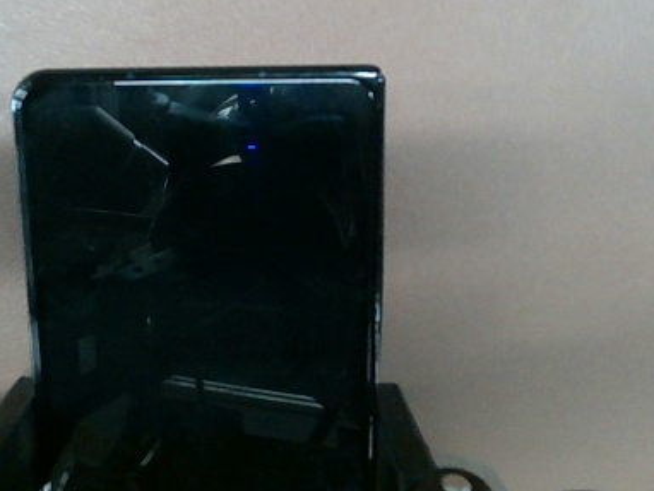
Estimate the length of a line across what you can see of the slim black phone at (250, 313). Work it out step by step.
Real size ≈ 6.8 cm
Edges: (31, 313), (379, 313)
Size in pixels = 379 - 31 = 348 px
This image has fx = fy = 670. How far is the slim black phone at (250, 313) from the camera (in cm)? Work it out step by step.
Depth = focal length * real size / size in pixels = 670 * 6.8 / 348 = 13.1 cm
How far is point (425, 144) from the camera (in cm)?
17.1
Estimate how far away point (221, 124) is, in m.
0.122
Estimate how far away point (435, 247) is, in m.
0.175
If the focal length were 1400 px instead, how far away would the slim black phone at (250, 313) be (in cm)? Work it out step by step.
Depth = focal length * real size / size in pixels = 1400 * 6.8 / 348 = 27.4 cm
